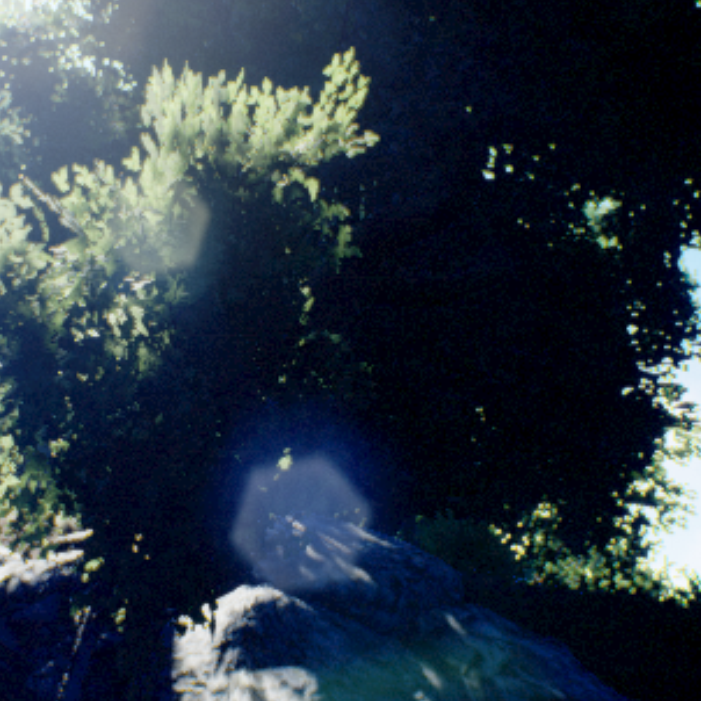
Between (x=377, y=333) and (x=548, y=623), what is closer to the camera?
(x=548, y=623)

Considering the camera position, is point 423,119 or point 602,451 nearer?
point 423,119

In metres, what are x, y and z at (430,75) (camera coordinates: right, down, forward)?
(2.01, -7.50, 21.04)

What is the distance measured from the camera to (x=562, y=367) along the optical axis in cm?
3293

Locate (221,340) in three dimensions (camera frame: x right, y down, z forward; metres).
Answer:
(-0.87, -0.07, 4.82)

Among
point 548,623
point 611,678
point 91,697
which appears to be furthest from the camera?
point 548,623

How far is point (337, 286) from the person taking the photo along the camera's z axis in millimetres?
27048

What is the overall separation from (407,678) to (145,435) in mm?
5039

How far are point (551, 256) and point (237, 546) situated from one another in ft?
100

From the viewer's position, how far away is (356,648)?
25.3 ft

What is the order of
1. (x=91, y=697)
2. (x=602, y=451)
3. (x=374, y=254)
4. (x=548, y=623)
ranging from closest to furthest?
(x=91, y=697)
(x=548, y=623)
(x=374, y=254)
(x=602, y=451)

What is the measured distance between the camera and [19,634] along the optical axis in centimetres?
731

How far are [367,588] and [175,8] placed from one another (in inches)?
646

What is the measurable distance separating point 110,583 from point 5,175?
84.3 ft

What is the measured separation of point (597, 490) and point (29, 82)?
3246 centimetres

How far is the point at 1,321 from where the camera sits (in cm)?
403

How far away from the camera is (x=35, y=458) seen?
4.47 m

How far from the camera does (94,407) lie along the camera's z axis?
4603mm

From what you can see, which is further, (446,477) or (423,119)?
(446,477)

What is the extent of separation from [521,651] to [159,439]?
18.5 feet

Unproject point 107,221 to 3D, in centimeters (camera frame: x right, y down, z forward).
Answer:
(-148, -78, 433)

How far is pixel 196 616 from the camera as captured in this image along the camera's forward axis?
13.1ft

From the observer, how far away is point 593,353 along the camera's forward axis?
1329 inches
